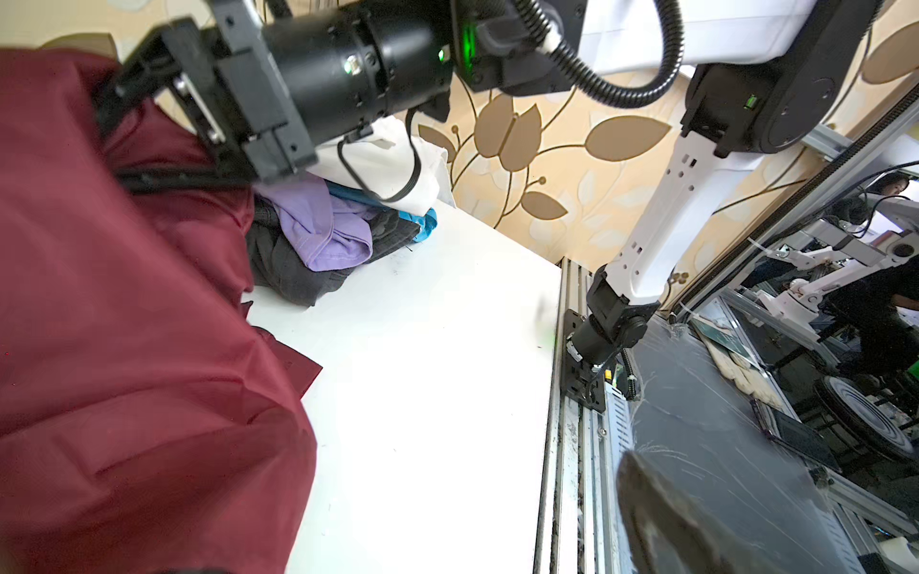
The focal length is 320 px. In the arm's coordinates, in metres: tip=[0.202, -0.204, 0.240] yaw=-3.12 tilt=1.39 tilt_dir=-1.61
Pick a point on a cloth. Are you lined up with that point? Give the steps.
Cloth: pixel (323, 222)
Spot straight below the gripper: below the picture
Offset right in the picture: about -0.117 m
Offset up in the picture: about 0.294 m
Picture right, in the arm's axes = (cos(yaw), sin(yaw)) = (cos(-3.12), sin(-3.12)) = (-1.000, -0.022)
Picture up, in the arm's axes = (-sin(yaw), cos(yaw)) = (0.022, -1.000)
Move = offset right * picture right + offset up * picture up = -0.117 * (-1.000, -0.022) + 0.294 * (0.022, -1.000) = (0.123, -0.291) m
Target = tip + move = (0.202, -0.204) + (0.123, -0.291) = (0.325, -0.495) m
Distance to move = sqrt(0.123^2 + (-0.291)^2) = 0.316 m
Lined up (within 0.02 m)? 0.316 >= 0.02, so no
